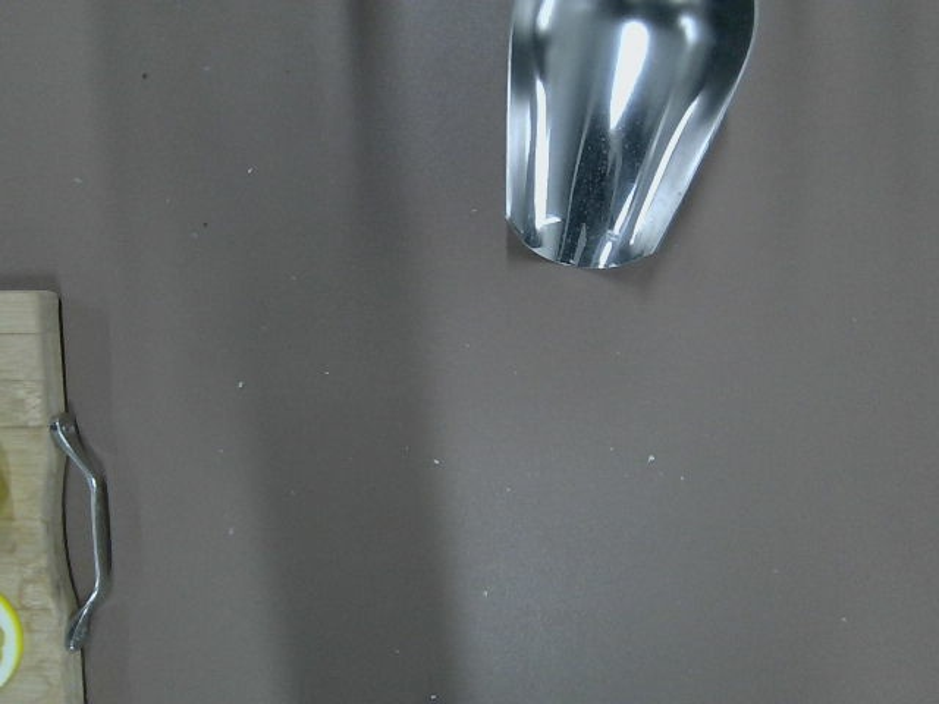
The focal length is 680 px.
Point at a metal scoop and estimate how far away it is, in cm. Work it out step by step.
Position in the image: (624, 116)
Opposite edges: (506, 134), (715, 134)
Size in the image = 715 - 506 = 209 px
Actual size ~ 9.0 cm
Depth = focal length * actual size / size in the image = 680 * 9.0 / 209 = 29.3 cm
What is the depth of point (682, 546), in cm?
32.7
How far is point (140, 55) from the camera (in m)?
0.326
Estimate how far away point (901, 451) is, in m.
0.318
